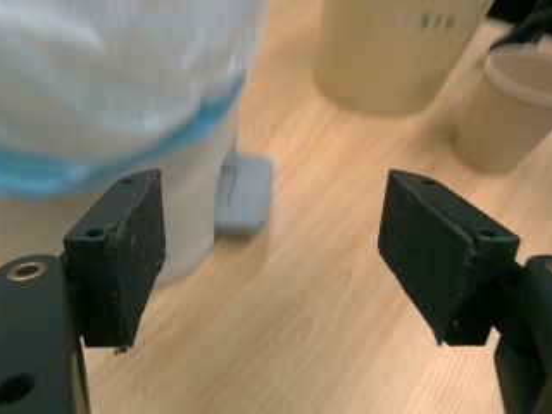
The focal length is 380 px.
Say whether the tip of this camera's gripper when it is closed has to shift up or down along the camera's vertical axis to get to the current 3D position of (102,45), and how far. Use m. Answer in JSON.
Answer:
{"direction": "up", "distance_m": 0.045}

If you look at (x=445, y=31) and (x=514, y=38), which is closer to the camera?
(x=445, y=31)

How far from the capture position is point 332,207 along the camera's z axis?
30.3 centimetres

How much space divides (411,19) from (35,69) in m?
0.299

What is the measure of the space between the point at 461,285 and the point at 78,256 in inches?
3.06

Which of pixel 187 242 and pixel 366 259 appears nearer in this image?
pixel 187 242

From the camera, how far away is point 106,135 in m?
0.111

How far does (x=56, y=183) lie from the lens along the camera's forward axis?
11.7 centimetres

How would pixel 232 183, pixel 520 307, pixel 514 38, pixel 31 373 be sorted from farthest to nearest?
pixel 514 38
pixel 232 183
pixel 520 307
pixel 31 373

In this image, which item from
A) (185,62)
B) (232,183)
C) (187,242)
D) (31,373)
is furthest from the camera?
(232,183)

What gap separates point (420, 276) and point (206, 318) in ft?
0.561

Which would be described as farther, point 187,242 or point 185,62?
point 187,242

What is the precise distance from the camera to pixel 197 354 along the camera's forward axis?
0.221 m

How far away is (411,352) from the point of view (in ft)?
0.765

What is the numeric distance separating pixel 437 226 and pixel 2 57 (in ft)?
0.370

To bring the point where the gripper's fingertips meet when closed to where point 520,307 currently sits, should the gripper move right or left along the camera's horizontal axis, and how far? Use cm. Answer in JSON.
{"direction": "right", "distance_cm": 4.4}

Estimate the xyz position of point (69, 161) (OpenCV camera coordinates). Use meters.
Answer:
(-0.066, -0.015, 0.114)

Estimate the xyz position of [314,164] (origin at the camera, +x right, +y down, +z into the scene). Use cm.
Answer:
(3.3, -3.7, 33.3)

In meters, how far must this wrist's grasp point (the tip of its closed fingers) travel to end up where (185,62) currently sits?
0.055

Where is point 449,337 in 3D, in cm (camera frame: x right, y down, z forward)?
(3.8, 2.8, 8.4)

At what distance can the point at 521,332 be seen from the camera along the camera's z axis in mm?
72

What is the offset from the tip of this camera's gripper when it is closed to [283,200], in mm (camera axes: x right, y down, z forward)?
(4, -7, 191)

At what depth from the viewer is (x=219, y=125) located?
178 millimetres

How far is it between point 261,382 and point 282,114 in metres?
0.252

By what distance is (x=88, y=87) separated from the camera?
10.0 centimetres

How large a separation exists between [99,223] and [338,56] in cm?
33.4

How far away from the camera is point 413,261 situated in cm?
9.8
